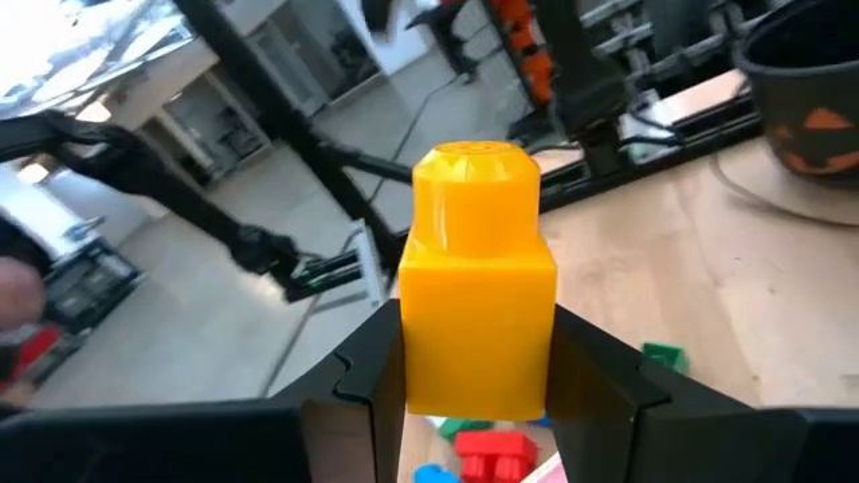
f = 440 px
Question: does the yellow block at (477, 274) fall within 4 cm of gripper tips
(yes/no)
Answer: Yes

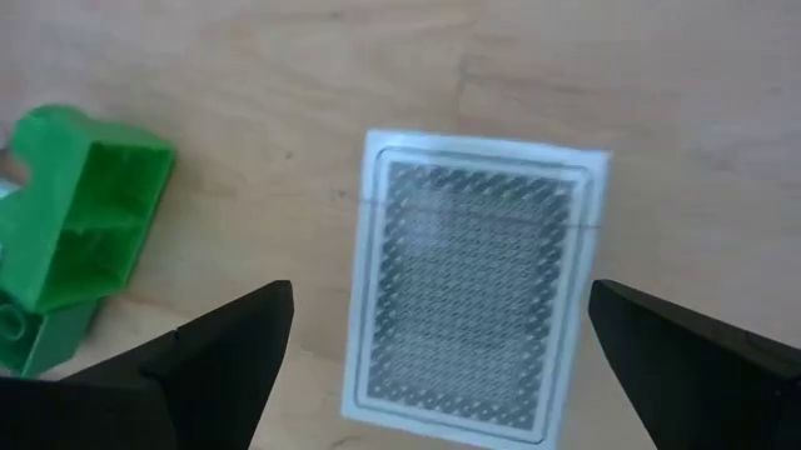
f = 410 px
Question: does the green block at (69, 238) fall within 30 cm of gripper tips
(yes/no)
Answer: Yes

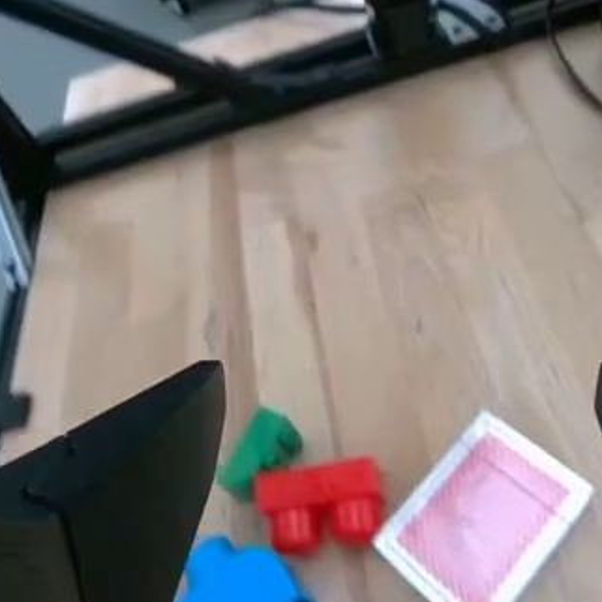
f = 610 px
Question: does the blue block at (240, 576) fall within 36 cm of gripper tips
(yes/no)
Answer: Yes

